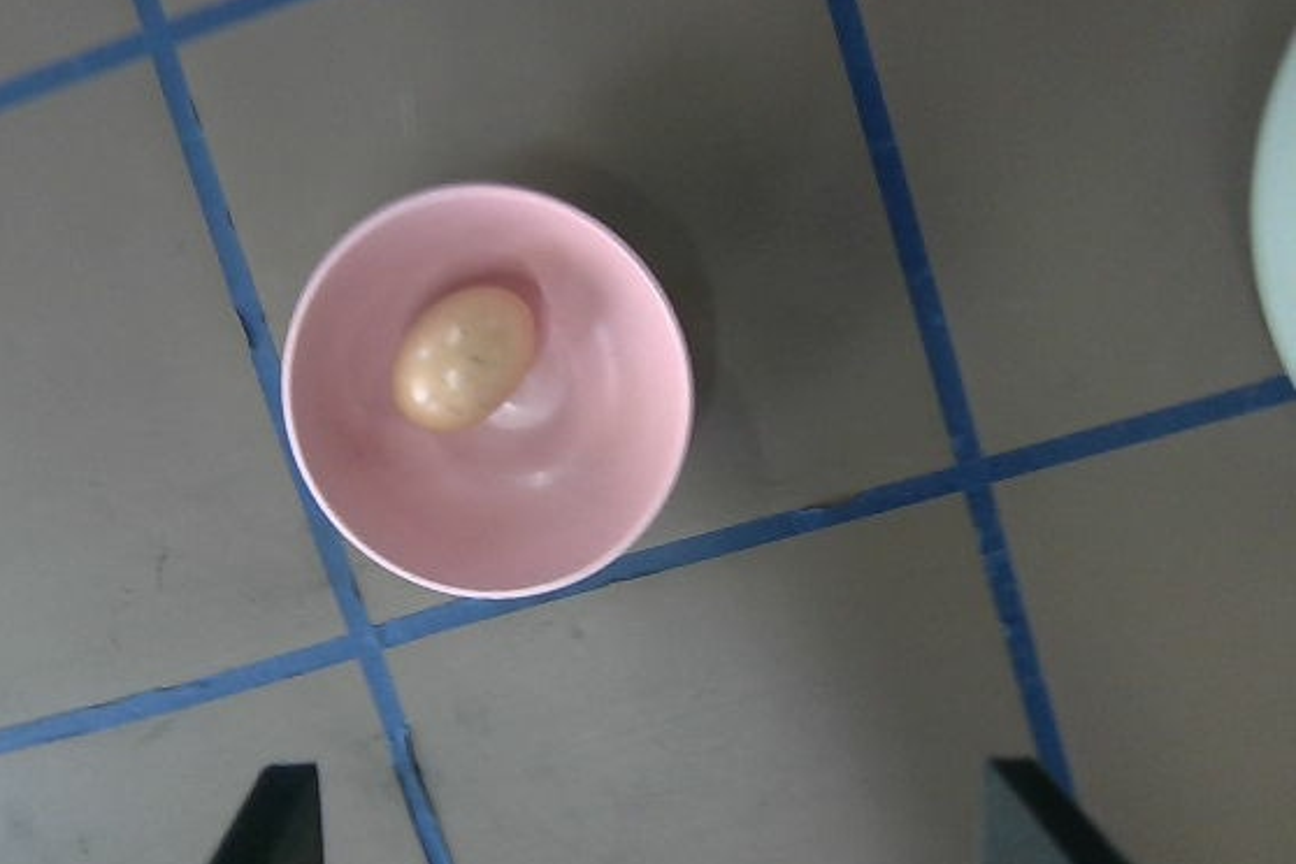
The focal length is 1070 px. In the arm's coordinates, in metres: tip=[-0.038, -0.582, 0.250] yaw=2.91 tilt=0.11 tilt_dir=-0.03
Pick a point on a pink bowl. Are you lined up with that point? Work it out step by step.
Pink bowl: at (509, 507)
Going straight down, the gripper lands at: (659, 505)
Offset right in the image: about -0.054 m
Offset up in the image: about -0.010 m
Image right, in the arm's axes = (cos(yaw), sin(yaw)) = (cos(2.91), sin(2.91)) = (-0.973, 0.230)
Image up, in the arm's axes = (-sin(yaw), cos(yaw)) = (-0.230, -0.973)
Move = offset right * image right + offset up * image up = -0.054 * (-0.973, 0.230) + (-0.010) * (-0.230, -0.973) = (0.055, -0.003) m
Target = tip + move = (-0.038, -0.582) + (0.055, -0.003) = (0.017, -0.585) m
Distance to move = sqrt(0.055^2 + (-0.003)^2) = 0.055 m
Lined up (within 0.02 m)? 0.055 >= 0.02, so no
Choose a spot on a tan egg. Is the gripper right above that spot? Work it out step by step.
Tan egg: at (468, 351)
Going straight down, the gripper lands at: (659, 505)
Offset right in the image: about -0.069 m
Offset up in the image: about 0.047 m
Image right, in the arm's axes = (cos(yaw), sin(yaw)) = (cos(2.91), sin(2.91)) = (-0.973, 0.230)
Image up, in the arm's axes = (-sin(yaw), cos(yaw)) = (-0.230, -0.973)
Move = offset right * image right + offset up * image up = -0.069 * (-0.973, 0.230) + 0.047 * (-0.230, -0.973) = (0.056, -0.062) m
Target = tip + move = (-0.038, -0.582) + (0.056, -0.062) = (0.018, -0.644) m
Distance to move = sqrt(0.056^2 + (-0.062)^2) = 0.084 m
Lined up (within 0.02 m)? 0.084 >= 0.02, so no
